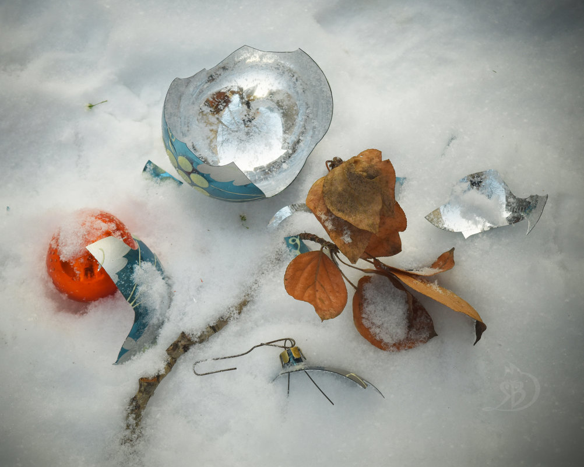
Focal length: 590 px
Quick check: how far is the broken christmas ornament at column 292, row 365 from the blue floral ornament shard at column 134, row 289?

roughly 3.0 inches

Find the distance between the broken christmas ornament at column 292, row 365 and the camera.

roughly 10.3 inches

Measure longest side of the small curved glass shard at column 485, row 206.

roughly 2.3 inches

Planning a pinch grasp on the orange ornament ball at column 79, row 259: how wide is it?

roughly 1.6 inches

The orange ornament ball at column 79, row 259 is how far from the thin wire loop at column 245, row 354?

roughly 3.3 inches

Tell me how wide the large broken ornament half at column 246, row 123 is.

roughly 3.2 inches

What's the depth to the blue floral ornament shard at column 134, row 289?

roughly 9.9 inches

